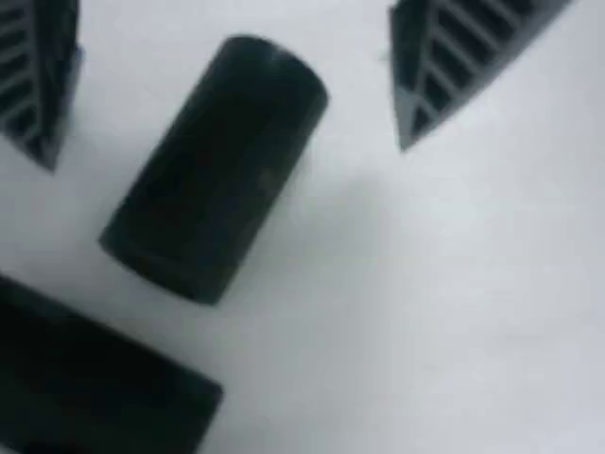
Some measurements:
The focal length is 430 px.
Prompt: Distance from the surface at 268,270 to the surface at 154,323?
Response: Just about 6.5 cm.

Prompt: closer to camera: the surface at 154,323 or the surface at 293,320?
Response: Should be the surface at 293,320.

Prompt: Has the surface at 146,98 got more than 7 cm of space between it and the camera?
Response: yes

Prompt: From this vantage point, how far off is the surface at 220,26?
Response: Close to 15.4 cm.

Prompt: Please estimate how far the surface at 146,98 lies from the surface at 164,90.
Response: The distance is about 0.8 cm.

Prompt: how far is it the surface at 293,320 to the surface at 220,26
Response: The distance is about 11.2 cm.

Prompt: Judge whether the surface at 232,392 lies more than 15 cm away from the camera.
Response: yes

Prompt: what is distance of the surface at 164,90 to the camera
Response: Roughly 16.5 cm.

